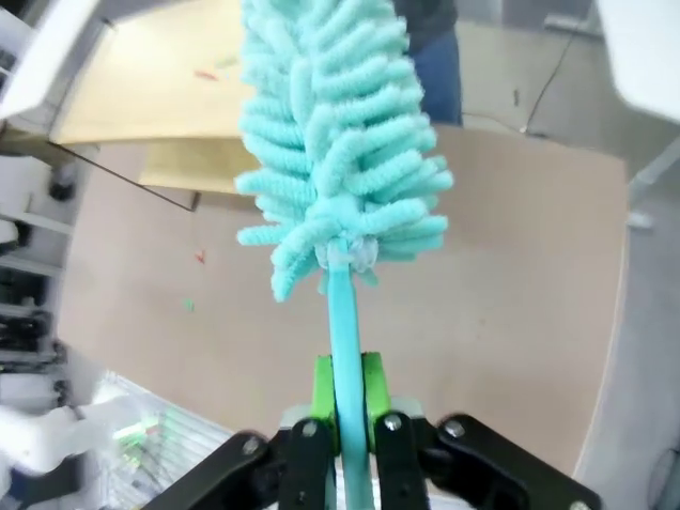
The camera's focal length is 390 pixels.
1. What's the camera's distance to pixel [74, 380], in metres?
Approx. 1.887 metres.
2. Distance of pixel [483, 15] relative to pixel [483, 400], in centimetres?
Approx. 181.8 centimetres.
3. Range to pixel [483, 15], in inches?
Approx. 61.4 inches.
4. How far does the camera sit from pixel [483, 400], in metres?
Approx. 0.522 metres.
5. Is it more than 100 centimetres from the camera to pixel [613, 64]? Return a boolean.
False
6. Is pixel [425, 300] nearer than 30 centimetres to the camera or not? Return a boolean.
False
